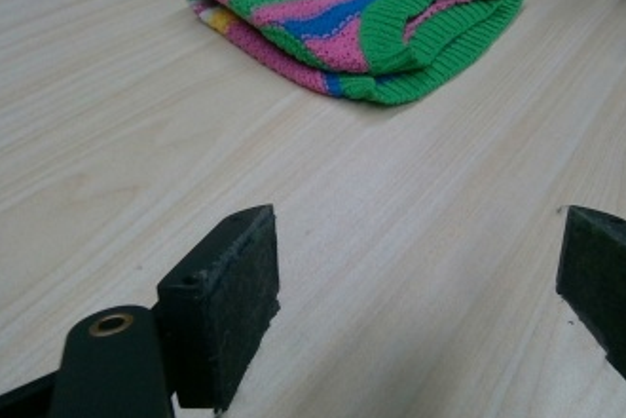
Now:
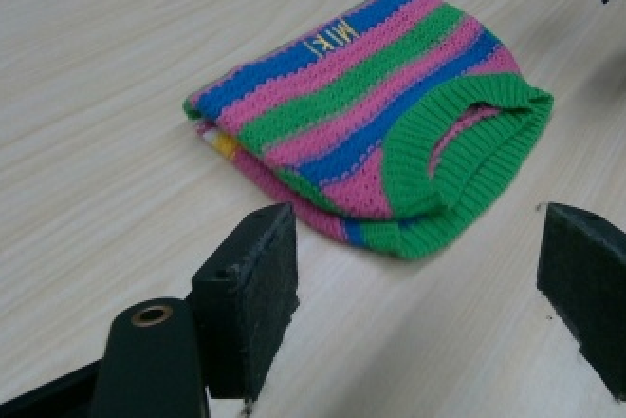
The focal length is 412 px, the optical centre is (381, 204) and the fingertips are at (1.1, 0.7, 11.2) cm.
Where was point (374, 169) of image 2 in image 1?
[352, 33]
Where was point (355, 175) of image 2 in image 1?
[335, 37]
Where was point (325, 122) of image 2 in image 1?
out of view
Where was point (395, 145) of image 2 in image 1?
[372, 16]
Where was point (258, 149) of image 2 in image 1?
[248, 10]
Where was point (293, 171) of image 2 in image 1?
[278, 27]
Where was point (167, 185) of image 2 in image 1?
[168, 53]
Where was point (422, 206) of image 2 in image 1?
[394, 60]
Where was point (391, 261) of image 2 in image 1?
[367, 108]
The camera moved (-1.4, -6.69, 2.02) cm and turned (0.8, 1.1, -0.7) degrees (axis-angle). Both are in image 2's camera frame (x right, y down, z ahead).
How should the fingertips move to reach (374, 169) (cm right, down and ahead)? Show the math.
In image 1: (352, 33)
Lens distortion: small
Without the rotation = (352, 33) rotated by (-0.8, -1.1, 0.7) degrees = (346, 39)
Shift in y = 39 - 169 = -130 px
Pixels from centre = 39 - 204 = -165 px
Depth = (focal length * move down - pixels from centre * move ahead) / shift = (412 * (-6.69) - (-165) * 2.02) / (-130) = (-2756.28 - (-333.3)) / (-130) = -2422.98 / (-130) = 18.6 cm
Right of the camera = (x - centre x) * depth / focal length = (374 - 381) * 18.6 / 412 = -0.3 cm
Down from the camera = (y - centre y) * depth / focal length = (169 - 204) * 18.6 / 412 = -1.6 cm
From the fingertips = (right, down, depth) - fingertips = (-0.3, -1.6, 18.6) - (1.1, 0.7, 11.2) = (-1.4, -2.3, 7.4) cm
Between the fingers? no
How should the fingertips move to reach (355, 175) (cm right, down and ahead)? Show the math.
In image 1: (335, 37)
Lens distortion: small
Without the rotation = (335, 37) rotated by (-0.8, -1.1, 0.7) degrees = (329, 43)
Shift in y = 43 - 175 = -132 px
Pixels from centre = 43 - 204 = -161 px
Depth = (focal length * move down - pixels from centre * move ahead) / shift = (412 * (-6.69) - (-161) * 2.02) / (-132) = (-2756.28 - (-325.22)) / (-132) = -2431.06 / (-132) = 18.4 cm
Right of the camera = (x - centre x) * depth / focal length = (355 - 381) * 18.4 / 412 = -1.2 cm
Down from the camera = (y - centre y) * depth / focal length = (175 - 204) * 18.4 / 412 = -1.3 cm
From the fingertips = (right, down, depth) - fingertips = (-1.2, -1.3, 18.4) - (1.1, 0.7, 11.2) = (-2.3, -2.0, 7.2) cm
Between the fingers? no
